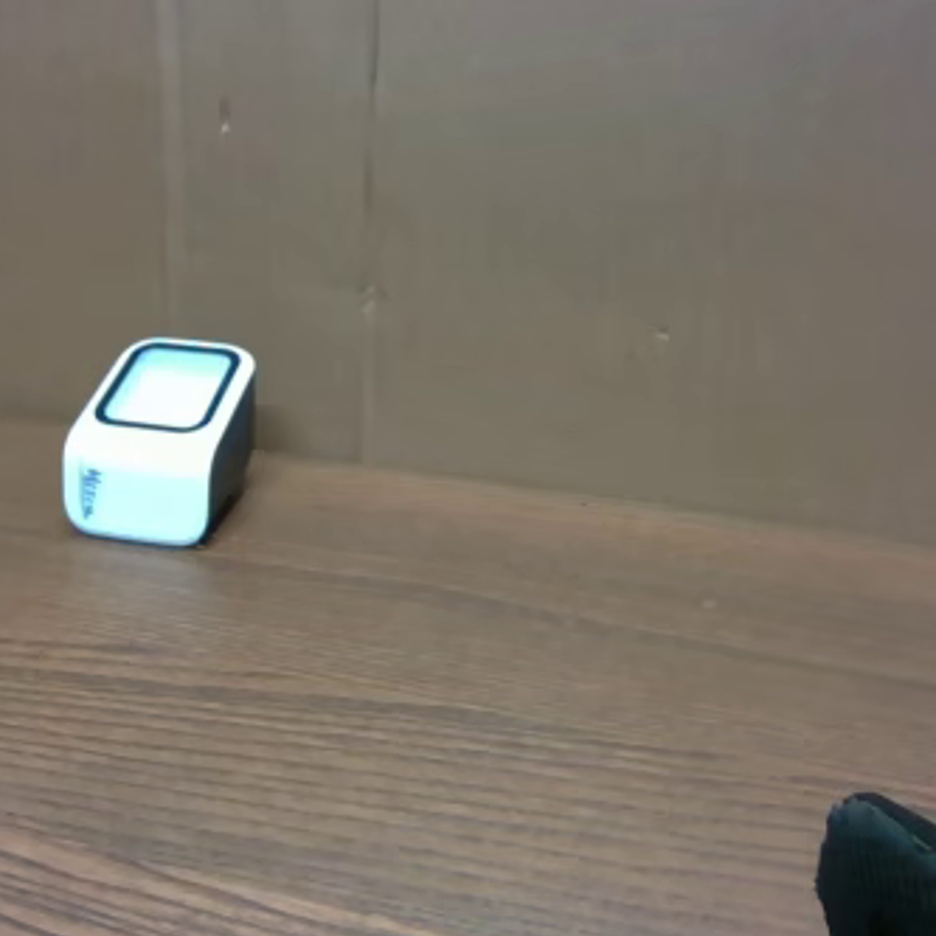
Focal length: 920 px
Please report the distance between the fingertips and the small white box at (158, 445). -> 0.448 m
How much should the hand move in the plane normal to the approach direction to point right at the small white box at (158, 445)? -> 0.135 m to the left; 0.115 m down
